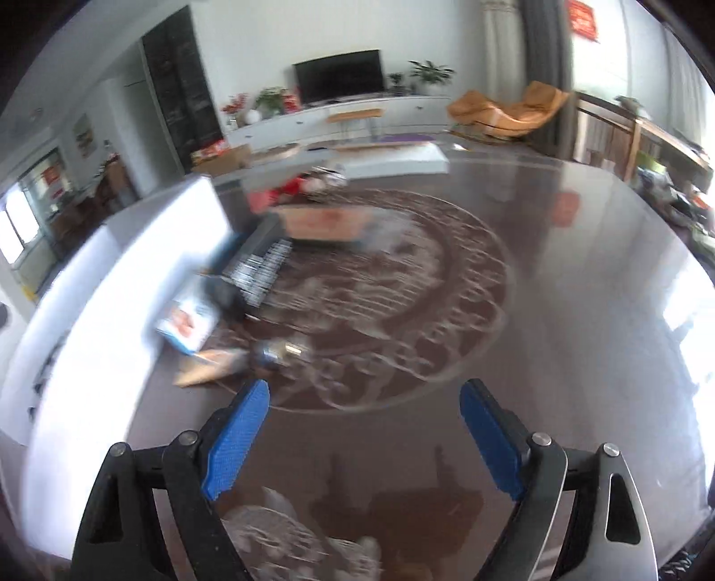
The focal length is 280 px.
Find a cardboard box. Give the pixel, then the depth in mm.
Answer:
(326,224), 303 mm

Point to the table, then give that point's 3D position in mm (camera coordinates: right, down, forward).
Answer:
[559,291], at (185, -16, 209)

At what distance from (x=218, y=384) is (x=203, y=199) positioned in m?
0.268

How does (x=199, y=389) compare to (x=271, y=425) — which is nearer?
(x=271, y=425)

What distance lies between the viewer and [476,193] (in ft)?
1.115

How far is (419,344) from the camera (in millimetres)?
198

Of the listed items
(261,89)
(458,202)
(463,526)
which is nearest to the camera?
(463,526)

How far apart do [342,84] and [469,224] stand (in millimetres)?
2813

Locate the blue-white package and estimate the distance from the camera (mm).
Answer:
[188,324], 226 mm

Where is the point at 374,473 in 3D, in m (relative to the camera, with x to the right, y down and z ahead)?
(0.008, 0.098, 0.143)

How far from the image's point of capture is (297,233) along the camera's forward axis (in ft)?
0.993

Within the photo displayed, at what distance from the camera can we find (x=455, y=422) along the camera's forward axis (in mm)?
156

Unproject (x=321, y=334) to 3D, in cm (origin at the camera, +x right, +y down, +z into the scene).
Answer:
(-3.1, 2.0, 21.8)

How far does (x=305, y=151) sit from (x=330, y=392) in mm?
2641

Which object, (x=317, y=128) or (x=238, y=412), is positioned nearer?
(x=238, y=412)

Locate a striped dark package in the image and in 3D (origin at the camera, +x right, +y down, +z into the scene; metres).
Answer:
(264, 268), at (-0.096, -0.039, 0.261)

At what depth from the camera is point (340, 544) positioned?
0.115m

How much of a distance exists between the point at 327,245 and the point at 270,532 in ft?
0.889

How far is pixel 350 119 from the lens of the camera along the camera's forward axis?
2.232 m

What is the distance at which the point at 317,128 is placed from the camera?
7.678 ft

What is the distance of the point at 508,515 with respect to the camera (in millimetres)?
109
